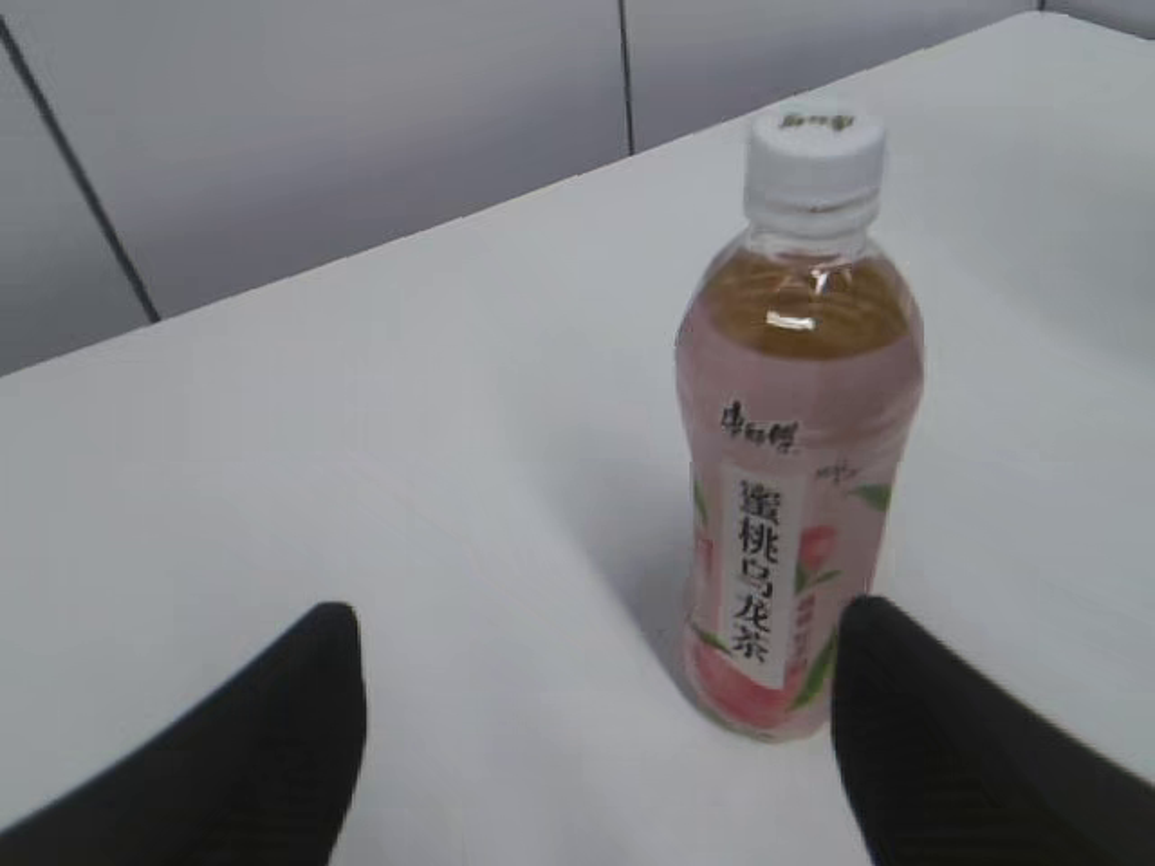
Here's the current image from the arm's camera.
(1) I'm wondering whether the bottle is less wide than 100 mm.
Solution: yes
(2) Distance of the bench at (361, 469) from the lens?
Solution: 431 mm
